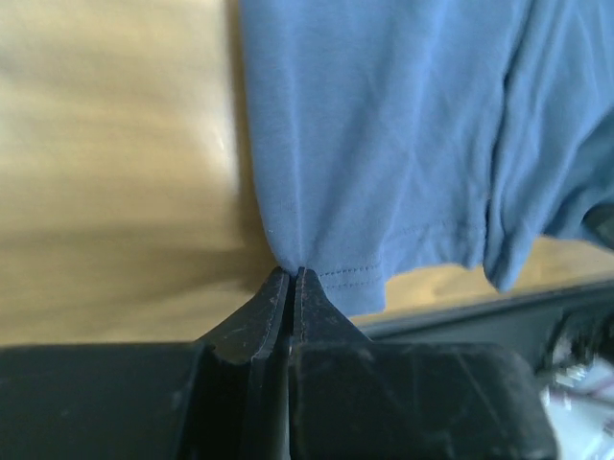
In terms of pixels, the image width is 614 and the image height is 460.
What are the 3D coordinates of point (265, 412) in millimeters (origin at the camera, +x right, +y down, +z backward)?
(-8, 34, -71)

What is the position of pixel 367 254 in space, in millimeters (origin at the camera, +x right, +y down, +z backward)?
(25, 8, -161)

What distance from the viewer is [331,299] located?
0.16 metres

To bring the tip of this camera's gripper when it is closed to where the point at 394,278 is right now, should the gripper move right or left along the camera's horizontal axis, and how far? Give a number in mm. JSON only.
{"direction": "right", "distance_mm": 52}

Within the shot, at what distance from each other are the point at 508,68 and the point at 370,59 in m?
0.07

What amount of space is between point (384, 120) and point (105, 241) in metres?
0.11

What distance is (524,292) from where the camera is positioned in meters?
0.28

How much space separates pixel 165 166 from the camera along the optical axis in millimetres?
122

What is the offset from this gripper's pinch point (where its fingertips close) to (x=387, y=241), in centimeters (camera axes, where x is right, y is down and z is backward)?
(4.1, -1.4, -2.2)

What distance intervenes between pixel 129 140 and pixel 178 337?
3.32 inches

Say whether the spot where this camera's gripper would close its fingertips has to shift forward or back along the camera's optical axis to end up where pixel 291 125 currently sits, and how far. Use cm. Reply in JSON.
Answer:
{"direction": "back", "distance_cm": 2.3}

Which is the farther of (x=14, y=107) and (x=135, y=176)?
(x=135, y=176)

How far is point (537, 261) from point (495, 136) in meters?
0.13

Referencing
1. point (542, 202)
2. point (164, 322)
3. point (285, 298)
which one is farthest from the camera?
point (542, 202)

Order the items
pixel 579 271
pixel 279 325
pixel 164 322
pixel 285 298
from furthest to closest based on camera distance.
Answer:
1. pixel 579 271
2. pixel 164 322
3. pixel 285 298
4. pixel 279 325

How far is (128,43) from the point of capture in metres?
0.10

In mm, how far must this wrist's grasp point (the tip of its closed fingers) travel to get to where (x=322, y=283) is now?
14

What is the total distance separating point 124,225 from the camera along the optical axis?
12.5 cm

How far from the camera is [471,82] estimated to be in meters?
0.15

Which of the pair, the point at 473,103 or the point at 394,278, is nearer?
the point at 473,103

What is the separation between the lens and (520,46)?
0.16m

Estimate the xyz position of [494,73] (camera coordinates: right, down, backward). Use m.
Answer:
(0.077, -0.068, -0.155)

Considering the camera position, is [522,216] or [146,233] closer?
[146,233]

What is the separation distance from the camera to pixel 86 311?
0.439 ft

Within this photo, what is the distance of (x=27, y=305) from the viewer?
123 mm

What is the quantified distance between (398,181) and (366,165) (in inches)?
0.69

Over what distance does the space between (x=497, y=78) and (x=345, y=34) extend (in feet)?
0.24
